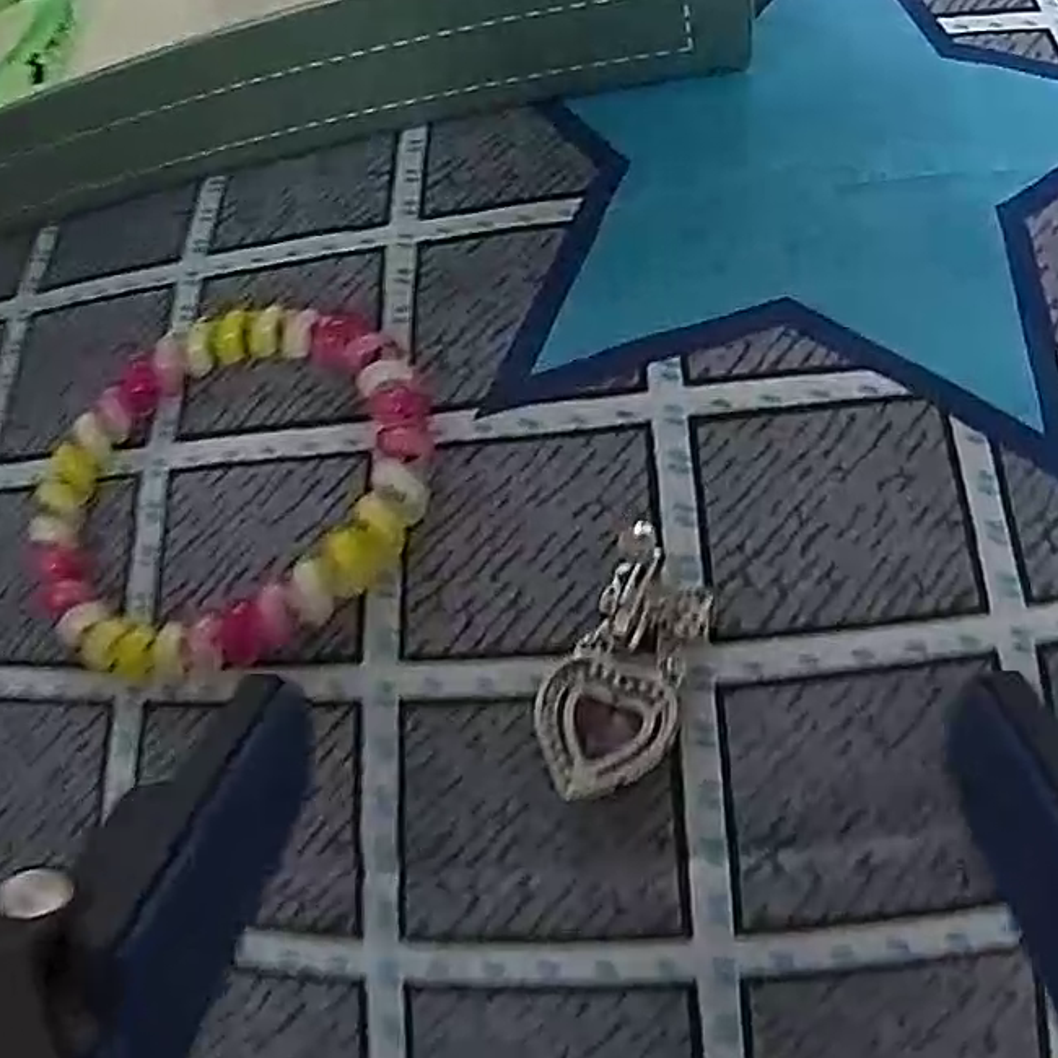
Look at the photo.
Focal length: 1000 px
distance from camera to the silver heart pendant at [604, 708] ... 127 millimeters
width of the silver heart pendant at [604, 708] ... 19 millimeters
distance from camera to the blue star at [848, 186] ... 162 millimeters
